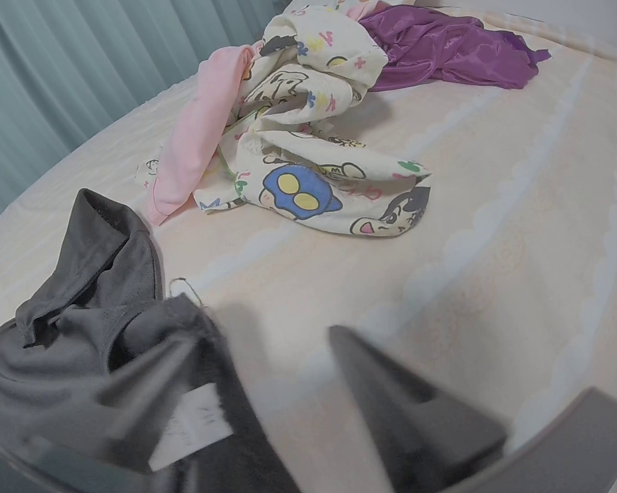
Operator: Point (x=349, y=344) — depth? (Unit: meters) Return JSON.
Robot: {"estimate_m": 0.096}
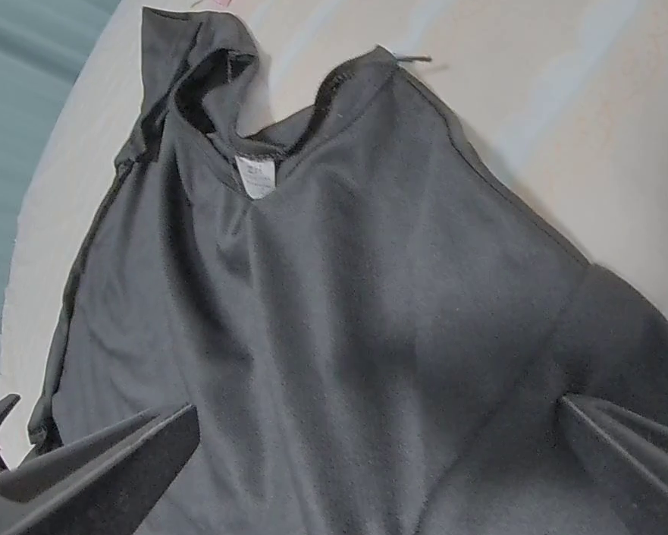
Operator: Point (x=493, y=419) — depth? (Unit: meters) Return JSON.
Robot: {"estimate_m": 0.103}
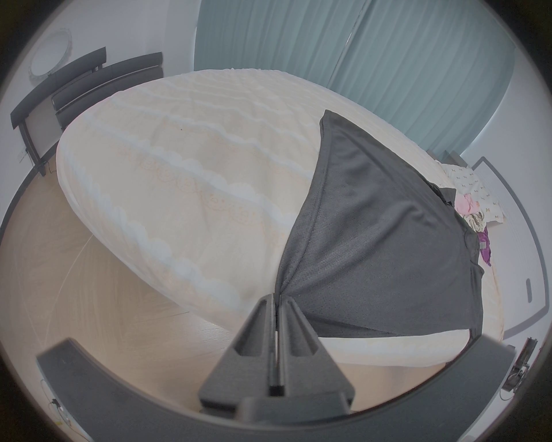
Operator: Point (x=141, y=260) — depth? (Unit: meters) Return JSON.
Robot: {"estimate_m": 0.097}
